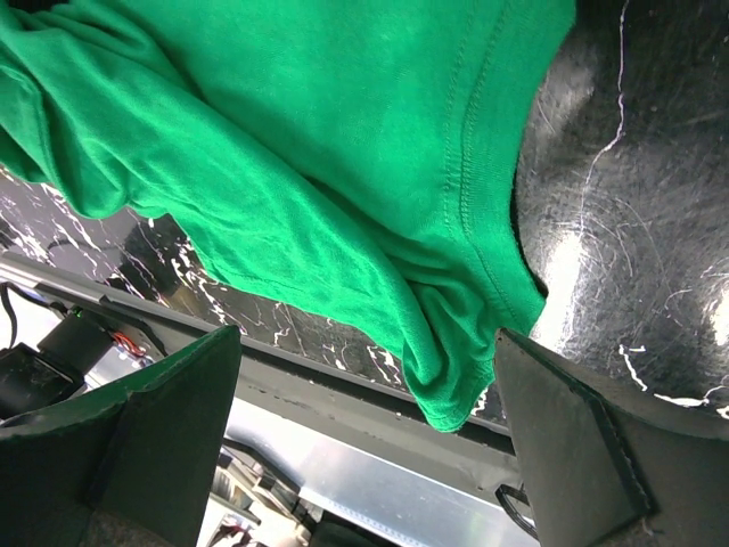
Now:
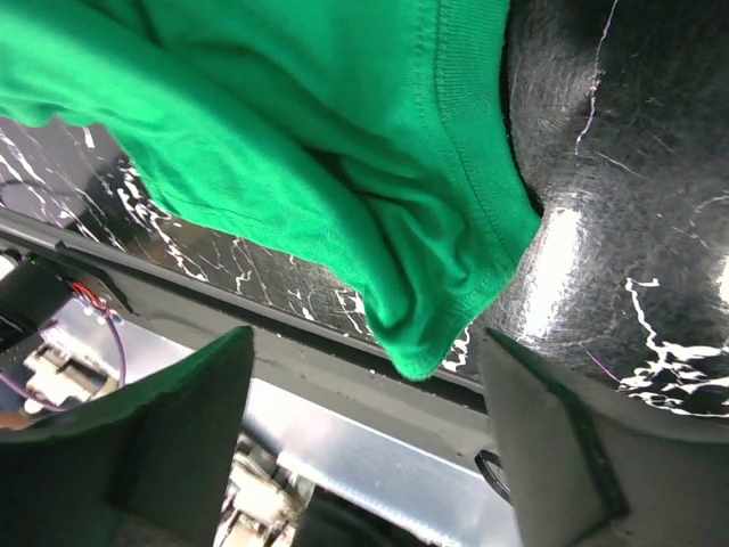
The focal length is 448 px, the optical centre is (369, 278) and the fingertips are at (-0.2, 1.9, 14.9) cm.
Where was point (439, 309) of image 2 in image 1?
[464, 372]
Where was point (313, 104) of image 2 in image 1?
[362, 218]
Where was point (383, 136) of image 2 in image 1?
[417, 240]
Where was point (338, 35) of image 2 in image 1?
[384, 174]
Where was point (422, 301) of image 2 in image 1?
[453, 364]
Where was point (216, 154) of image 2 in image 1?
[278, 248]
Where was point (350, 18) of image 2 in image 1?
[393, 163]
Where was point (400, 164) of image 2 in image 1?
[431, 258]
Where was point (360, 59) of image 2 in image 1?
[399, 190]
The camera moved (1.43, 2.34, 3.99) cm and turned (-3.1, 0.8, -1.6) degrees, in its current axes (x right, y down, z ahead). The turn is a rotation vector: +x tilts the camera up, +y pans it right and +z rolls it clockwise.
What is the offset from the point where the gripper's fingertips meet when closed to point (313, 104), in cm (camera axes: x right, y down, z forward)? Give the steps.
Match in image 1: (362, 218)
Lens distortion: small
With the camera's turn undone = (362, 218) rotated by (3.1, -0.8, 1.6) degrees = (358, 193)
Parallax in y = 193 - 104 = 89 px
Pixels from centre = 193 - 278 = -85 px
Depth = (focal length × move down - pixels from centre × move ahead) / parallax = (448 × 2.34 - (-85) × 3.99) / 89 = (1048.32 - (-339.15)) / 89 = 1387.47 / 89 = 15.6 cm
Right of the camera = (x - centre x) × depth / focal length = (313 - 369) × 15.6 / 448 = -1.9 cm
Down from the camera = (y - centre y) × depth / focal length = (104 - 278) × 15.6 / 448 = -6.1 cm
From the fingertips = (right, down, depth) - fingertips = (-1.9, -6.1, 15.6) - (-0.2, 1.9, 14.9) = (-1.7, -8.0, 0.7) cm
Between the fingers? no
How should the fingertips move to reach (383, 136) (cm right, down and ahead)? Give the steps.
Match in image 1: (417, 240)
Lens distortion: small
With the camera's turn undone = (417, 240) rotated by (3.1, -0.8, 1.6) degrees = (412, 217)
Parallax in y = 217 - 136 = 81 px
Pixels from centre = 217 - 278 = -61 px
Depth = (focal length × move down - pixels from centre × move ahead) / parallax = (448 × 2.34 - (-61) × 3.99) / 81 = (1048.32 - (-243.39)) / 81 = 1291.71 / 81 = 15.9 cm
Right of the camera = (x - centre x) × depth / focal length = (383 - 369) × 15.9 / 448 = 0.5 cm
Down from the camera = (y - centre y) × depth / focal length = (136 - 278) × 15.9 / 448 = -5.0 cm
From the fingertips = (right, down, depth) - fingertips = (0.5, -5.0, 15.9) - (-0.2, 1.9, 14.9) = (0.7, -6.9, 1.0) cm
Between the fingers? no
